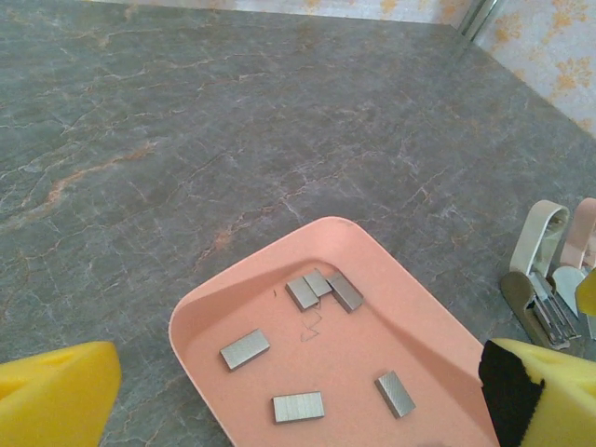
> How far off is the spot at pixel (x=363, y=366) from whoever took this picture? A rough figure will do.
about 9 in
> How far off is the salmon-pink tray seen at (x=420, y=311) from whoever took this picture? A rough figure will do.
about 8 in
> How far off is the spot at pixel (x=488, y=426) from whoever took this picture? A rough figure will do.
about 8 in
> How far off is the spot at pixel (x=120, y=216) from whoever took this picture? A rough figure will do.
about 10 in
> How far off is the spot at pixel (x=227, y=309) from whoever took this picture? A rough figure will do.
about 8 in
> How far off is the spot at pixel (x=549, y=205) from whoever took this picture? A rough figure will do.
about 10 in
